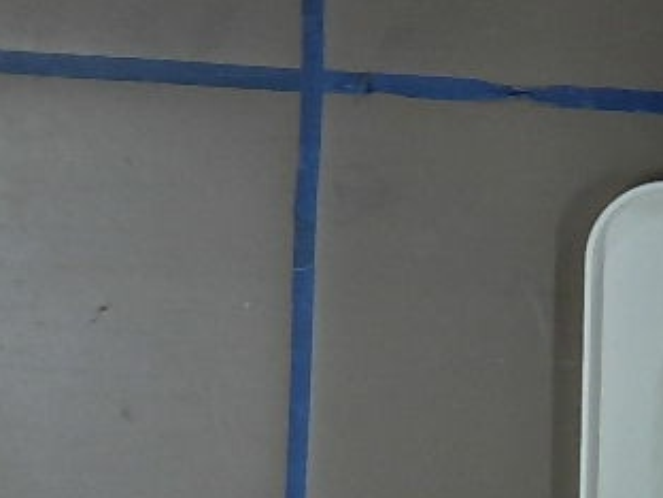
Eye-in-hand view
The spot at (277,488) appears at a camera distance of 0.487 m.
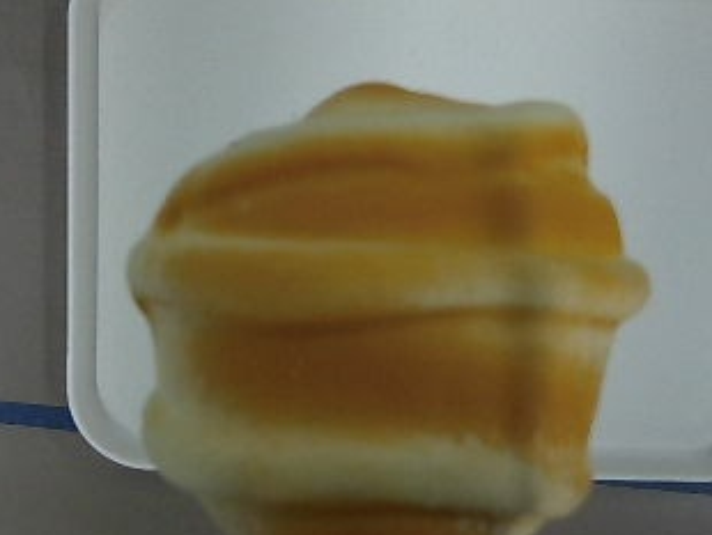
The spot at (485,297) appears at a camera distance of 0.119 m.
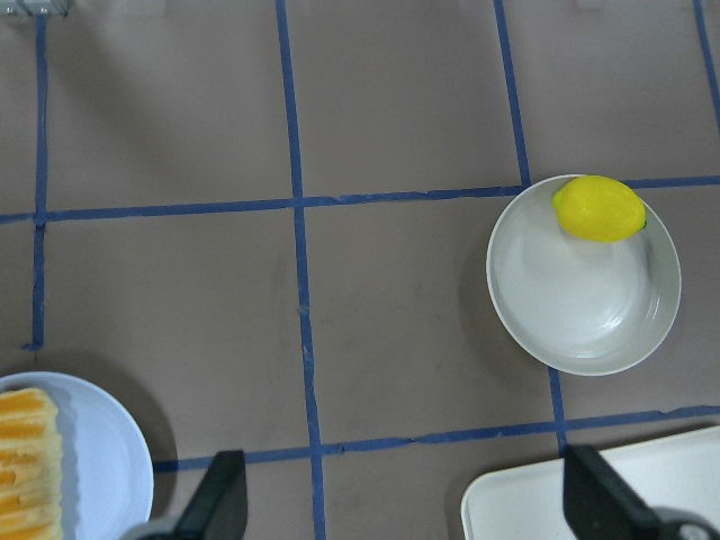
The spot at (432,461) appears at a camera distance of 0.496 m.
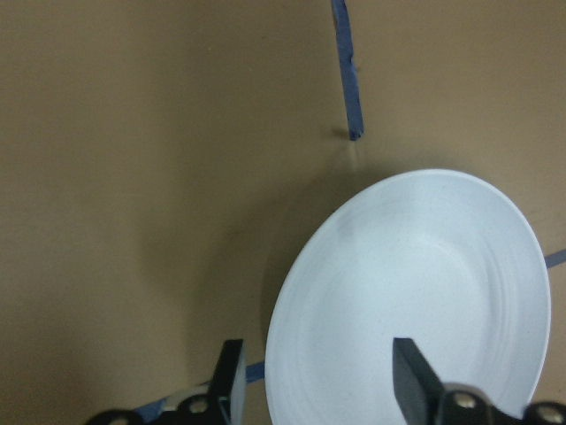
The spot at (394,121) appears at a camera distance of 0.246 m.
